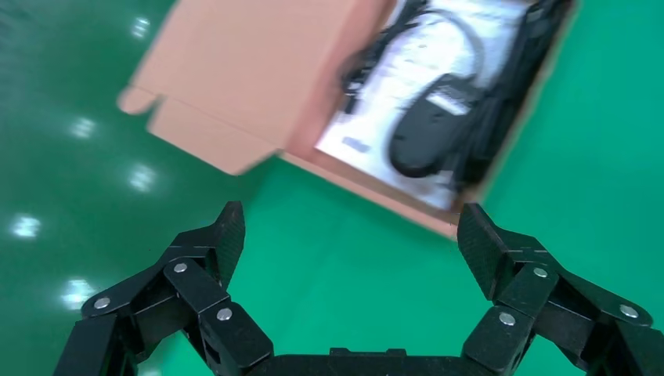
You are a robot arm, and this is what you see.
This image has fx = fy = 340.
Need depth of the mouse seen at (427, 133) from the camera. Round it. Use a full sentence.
The range from the camera to the mouse seen at (427, 133) is 0.28 metres.
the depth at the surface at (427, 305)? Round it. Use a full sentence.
The distance between the lens and the surface at (427, 305) is 0.28 metres.
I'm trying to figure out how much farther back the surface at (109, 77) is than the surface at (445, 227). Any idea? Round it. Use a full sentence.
Along the depth axis, the surface at (109, 77) lies beyond the surface at (445, 227) by 0.27 metres.
